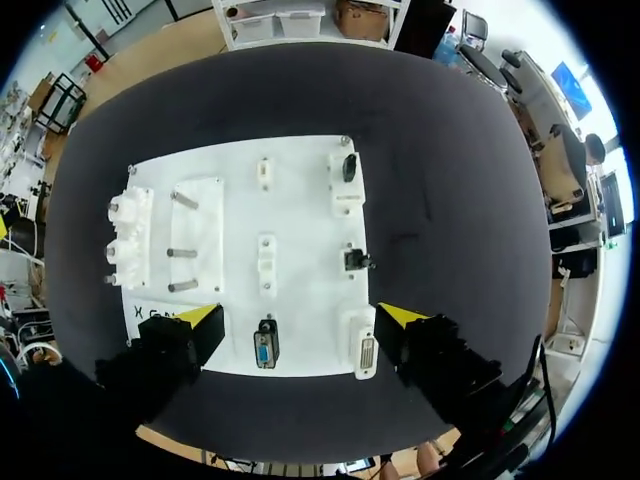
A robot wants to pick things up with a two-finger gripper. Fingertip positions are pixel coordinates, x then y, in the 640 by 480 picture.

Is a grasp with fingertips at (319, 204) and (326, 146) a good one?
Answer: No

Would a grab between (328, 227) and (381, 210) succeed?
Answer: No

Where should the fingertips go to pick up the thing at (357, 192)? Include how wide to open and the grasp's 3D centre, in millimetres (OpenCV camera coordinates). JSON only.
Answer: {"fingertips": [[317, 182], [373, 169]], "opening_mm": 55, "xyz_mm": [34, -52, 182]}

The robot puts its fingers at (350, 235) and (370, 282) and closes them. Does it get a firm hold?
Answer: Yes

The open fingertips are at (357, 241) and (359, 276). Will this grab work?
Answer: Yes

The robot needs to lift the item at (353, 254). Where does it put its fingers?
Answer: [[356, 237], [359, 280]]

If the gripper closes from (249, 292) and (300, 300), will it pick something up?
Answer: No

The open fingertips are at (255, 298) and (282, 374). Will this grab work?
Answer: Yes

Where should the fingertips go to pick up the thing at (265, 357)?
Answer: [[249, 337], [290, 337]]

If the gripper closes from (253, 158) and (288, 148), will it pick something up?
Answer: No

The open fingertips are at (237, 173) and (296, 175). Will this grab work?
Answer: Yes

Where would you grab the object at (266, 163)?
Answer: [[248, 173], [284, 175]]

